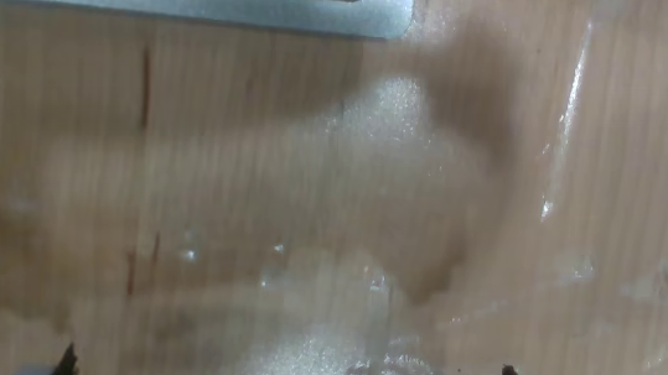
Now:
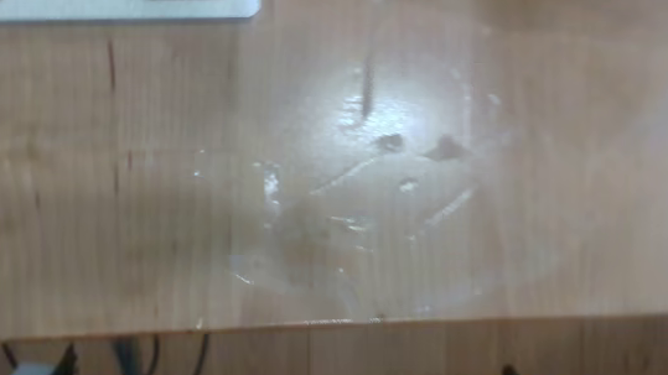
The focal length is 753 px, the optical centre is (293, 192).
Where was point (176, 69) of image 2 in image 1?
[251, 107]
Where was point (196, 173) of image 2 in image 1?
[259, 276]
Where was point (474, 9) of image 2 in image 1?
out of view
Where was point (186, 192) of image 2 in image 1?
[239, 303]
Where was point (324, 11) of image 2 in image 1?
[506, 40]
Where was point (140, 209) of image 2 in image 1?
[162, 322]
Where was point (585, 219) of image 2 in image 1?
out of view
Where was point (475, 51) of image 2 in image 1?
out of view
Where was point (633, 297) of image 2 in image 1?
out of view
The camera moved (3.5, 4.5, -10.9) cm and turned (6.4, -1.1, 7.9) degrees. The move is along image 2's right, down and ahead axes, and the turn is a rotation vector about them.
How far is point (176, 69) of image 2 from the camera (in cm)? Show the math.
Match in image 1: (251, 107)
Lens distortion: small
Corrected for the turn = (251, 107) rotated by (-6.4, 1.1, -7.9) degrees = (260, 197)
Shift in y = 197 - 69 = 128 px
Pixels from centre = 197 - 192 = 5 px
Depth = (focal length × move down - pixels from centre × move ahead) / shift = (753 × 4.5 - 5 × (-10.9)) / 128 = (3388.5 - (-54.5)) / 128 = 3443 / 128 = 26.9 cm
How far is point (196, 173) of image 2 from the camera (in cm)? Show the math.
Match in image 1: (259, 276)
Lens distortion: small
Corrected for the turn = (259, 276) rotated by (-6.4, 1.1, -7.9) degrees = (291, 365)
Shift in y = 365 - 173 = 192 px
Pixels from centre = 365 - 192 = 173 px
Depth = (focal length × move down - pixels from centre × move ahead) / shift = (753 × 4.5 - 173 × (-10.9)) / 192 = (3388.5 - (-1885.7)) / 192 = 5274.2 / 192 = 27.5 cm
